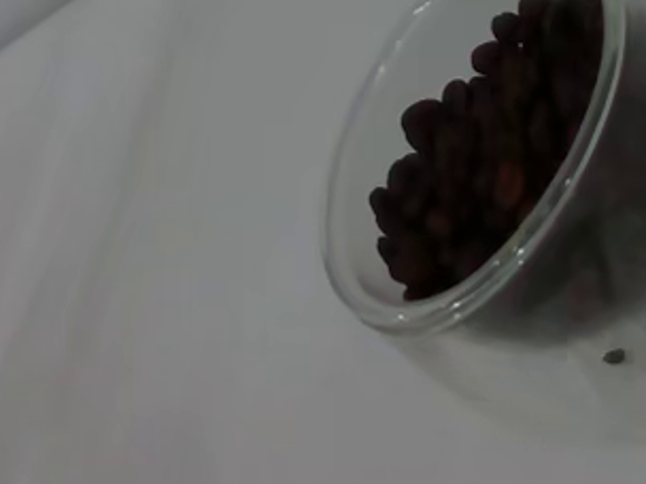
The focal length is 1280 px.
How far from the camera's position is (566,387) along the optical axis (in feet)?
0.952

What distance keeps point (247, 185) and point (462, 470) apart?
187 millimetres

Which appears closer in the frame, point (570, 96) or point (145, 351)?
point (570, 96)

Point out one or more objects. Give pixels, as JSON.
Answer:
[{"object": "glass", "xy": [598, 183]}]

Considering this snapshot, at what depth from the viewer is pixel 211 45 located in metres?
0.554

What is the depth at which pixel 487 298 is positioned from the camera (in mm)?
219

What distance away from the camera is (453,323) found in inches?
8.84

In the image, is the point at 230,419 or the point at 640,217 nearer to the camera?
the point at 640,217

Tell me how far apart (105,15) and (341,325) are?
1.196ft

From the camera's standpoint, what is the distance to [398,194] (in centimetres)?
25.9

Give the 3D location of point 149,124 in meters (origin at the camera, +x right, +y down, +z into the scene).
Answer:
(-0.076, -0.053, 0.579)

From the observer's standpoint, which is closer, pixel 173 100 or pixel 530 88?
pixel 530 88

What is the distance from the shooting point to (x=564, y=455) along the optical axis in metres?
0.286

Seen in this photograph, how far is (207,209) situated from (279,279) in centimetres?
7.8

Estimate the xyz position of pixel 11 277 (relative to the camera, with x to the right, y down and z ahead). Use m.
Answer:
(-0.152, 0.017, 0.656)

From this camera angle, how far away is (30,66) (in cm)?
77.6

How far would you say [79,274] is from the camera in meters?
0.581

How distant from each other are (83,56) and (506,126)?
48.1 centimetres
